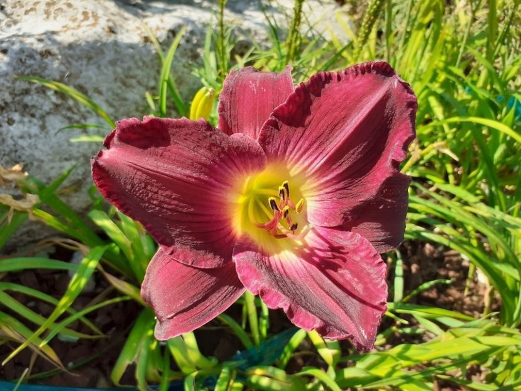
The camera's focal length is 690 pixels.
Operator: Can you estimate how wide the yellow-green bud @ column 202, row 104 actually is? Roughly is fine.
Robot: 1 cm
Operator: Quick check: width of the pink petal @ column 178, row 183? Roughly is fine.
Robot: 5 cm
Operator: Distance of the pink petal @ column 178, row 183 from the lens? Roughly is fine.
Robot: 30 cm
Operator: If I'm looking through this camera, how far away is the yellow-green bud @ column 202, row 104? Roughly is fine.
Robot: 36 cm
